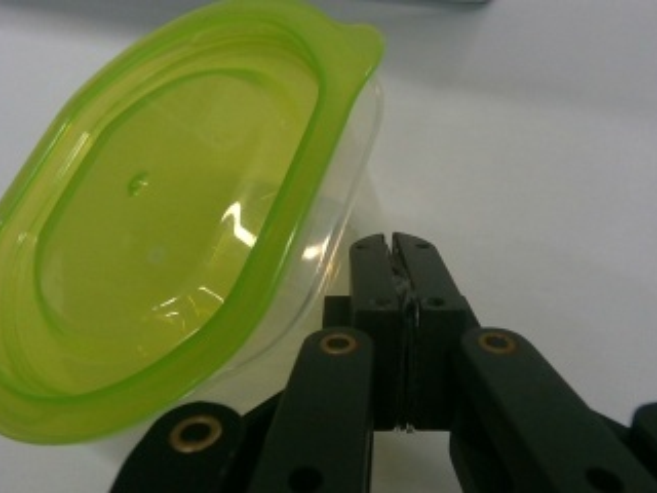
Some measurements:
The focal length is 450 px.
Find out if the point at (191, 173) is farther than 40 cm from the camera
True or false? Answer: false
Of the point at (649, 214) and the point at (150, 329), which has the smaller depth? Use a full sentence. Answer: Comparing how far the point at (649, 214) and the point at (150, 329) are from the camera, the nearer is the point at (649, 214).
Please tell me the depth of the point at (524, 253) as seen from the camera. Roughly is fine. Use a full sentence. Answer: In camera coordinates, the point at (524, 253) has a depth of 13 cm.
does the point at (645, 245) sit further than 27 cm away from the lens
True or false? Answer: false
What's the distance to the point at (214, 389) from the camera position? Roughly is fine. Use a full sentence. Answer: The camera sees the point at (214, 389) at a depth of 15 cm.
